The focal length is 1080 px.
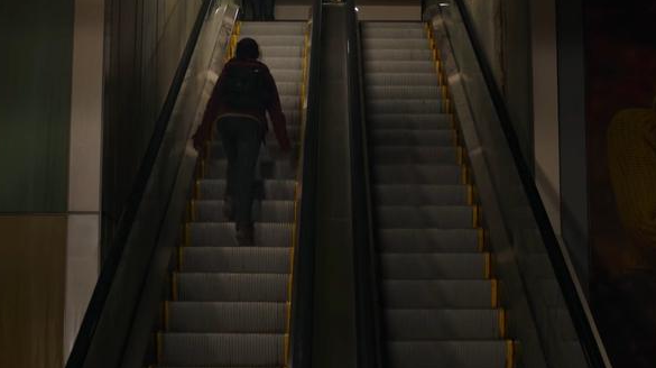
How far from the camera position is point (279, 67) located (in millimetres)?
10823

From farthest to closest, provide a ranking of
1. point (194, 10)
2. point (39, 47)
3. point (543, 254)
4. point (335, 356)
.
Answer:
point (194, 10)
point (39, 47)
point (543, 254)
point (335, 356)

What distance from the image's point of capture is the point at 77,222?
6.83 metres

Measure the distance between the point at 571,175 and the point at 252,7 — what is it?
774 cm

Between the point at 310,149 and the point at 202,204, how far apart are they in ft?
6.18

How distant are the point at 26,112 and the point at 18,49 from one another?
0.43m

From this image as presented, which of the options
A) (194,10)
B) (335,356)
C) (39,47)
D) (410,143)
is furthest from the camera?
(194,10)

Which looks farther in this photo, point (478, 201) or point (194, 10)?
point (194, 10)

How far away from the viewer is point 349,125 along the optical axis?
7.10 m

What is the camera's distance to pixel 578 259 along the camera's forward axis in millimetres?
7790

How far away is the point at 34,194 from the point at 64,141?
0.39 metres

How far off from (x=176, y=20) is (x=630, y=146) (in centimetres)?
464

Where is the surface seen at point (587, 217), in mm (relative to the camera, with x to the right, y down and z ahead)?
(1883, 240, 7822)

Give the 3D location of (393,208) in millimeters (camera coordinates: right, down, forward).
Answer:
(476, 176, 7878)

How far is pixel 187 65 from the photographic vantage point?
25.1ft

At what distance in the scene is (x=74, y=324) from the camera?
6.74 meters

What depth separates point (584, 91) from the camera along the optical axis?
7.99 meters

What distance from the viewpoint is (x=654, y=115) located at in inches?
314

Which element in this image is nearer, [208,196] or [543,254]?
[543,254]

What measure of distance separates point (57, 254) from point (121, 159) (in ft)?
3.26

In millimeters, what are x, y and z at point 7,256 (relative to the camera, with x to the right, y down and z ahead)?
(-2025, 456, 6832)

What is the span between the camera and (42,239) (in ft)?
22.4

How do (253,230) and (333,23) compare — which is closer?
(253,230)
